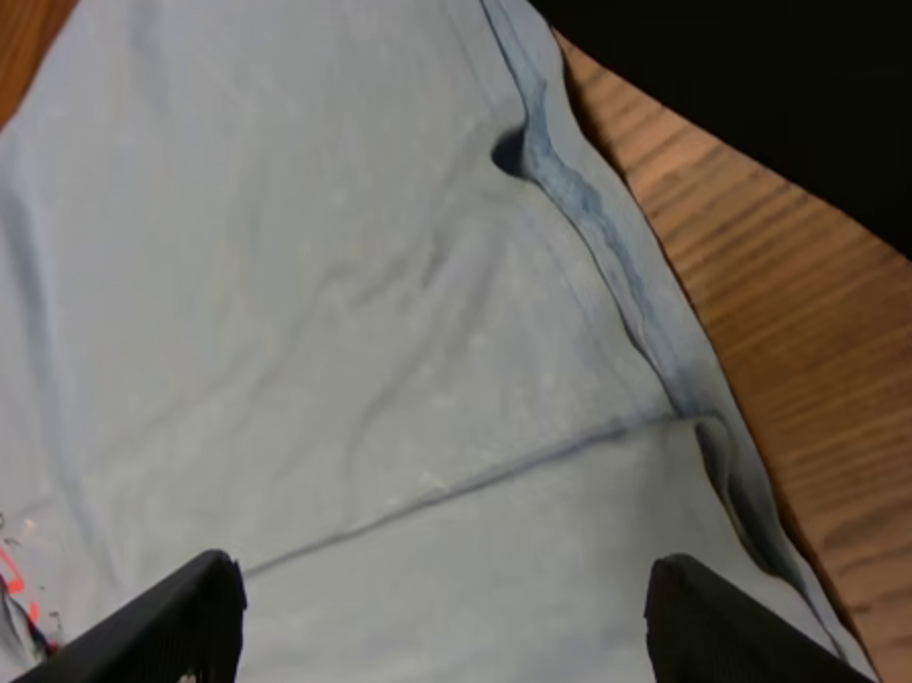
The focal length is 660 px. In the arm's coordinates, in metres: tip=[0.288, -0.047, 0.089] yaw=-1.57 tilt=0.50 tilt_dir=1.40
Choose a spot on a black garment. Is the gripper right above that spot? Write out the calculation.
Black garment: at (904, 92)
Going straight down, the gripper lands at: (621, 366)
Offset right in the image: about 0.051 m
Offset up in the image: about 0.069 m
Image right, in the arm's axes = (cos(yaw), sin(yaw)) = (cos(-1.57), sin(-1.57)) = (0.001, -1.000)
Image up, in the arm's axes = (-sin(yaw), cos(yaw)) = (1.000, 0.001)
Move = offset right * image right + offset up * image up = 0.051 * (0.001, -1.000) + 0.069 * (1.000, 0.001) = (0.069, -0.051) m
Target = tip + move = (0.288, -0.047) + (0.069, -0.051) = (0.357, -0.098) m
Length of the move = sqrt(0.069^2 + (-0.051)^2) = 0.086 m
Lined up (within 0.02 m)? 0.086 >= 0.02, so no
